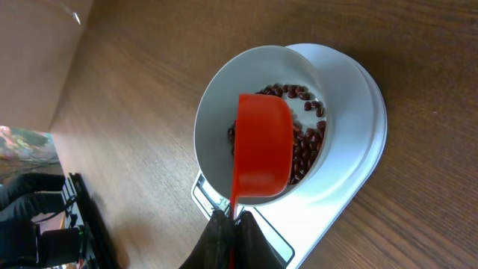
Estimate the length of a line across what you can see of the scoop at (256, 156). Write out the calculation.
Actual span ≈ 2.4 cm
Opposite edges: (235, 155), (291, 159)
Span in pixels = √((291 − 235)² + (159 − 155)²) = 56 px
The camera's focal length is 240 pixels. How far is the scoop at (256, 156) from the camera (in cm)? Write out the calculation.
Distance = focal length × actual span / span in pixels = 240 × 2.4 / 56 = 10.3 cm
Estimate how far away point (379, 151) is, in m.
0.183
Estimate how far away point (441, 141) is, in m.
0.176
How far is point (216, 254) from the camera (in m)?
0.061
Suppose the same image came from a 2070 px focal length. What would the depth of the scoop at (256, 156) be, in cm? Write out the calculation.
Distance = focal length × actual span / span in pixels = 2070 × 2.4 / 56 = 88.7 cm
